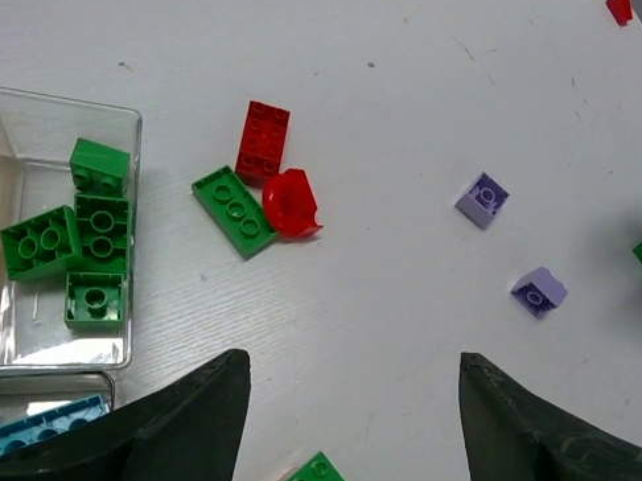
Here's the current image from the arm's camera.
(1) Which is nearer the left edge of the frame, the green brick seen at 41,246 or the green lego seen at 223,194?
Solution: the green brick
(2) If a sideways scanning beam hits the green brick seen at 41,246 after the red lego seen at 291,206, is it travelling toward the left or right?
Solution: left
